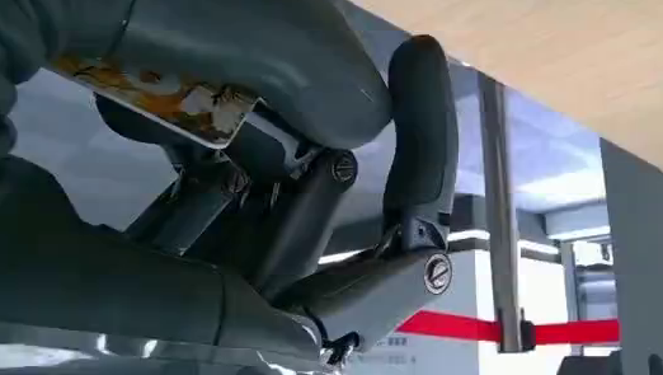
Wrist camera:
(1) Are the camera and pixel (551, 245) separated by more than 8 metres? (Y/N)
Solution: N
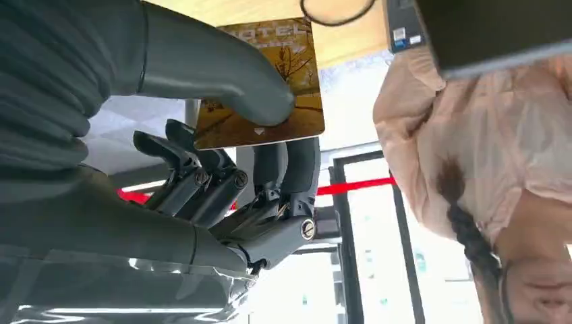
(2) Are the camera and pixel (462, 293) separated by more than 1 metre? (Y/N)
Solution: Y
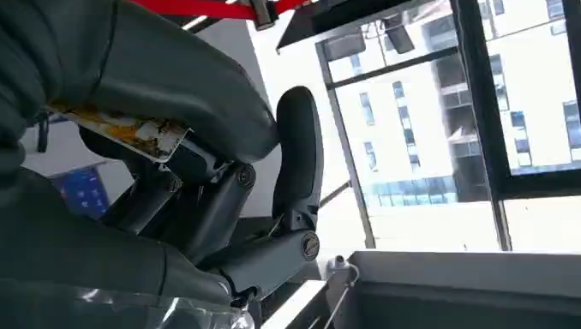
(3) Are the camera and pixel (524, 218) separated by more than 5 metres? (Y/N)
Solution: N
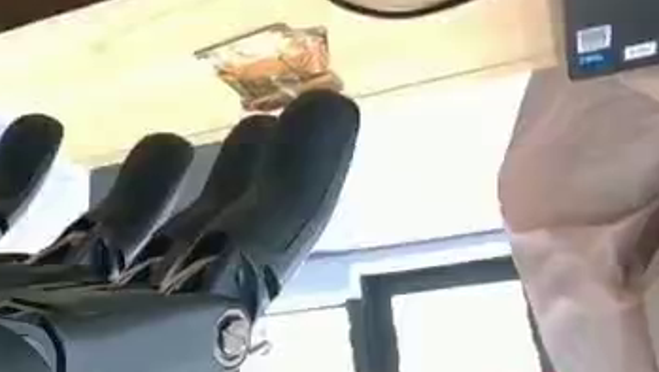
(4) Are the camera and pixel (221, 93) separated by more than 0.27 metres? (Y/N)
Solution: Y
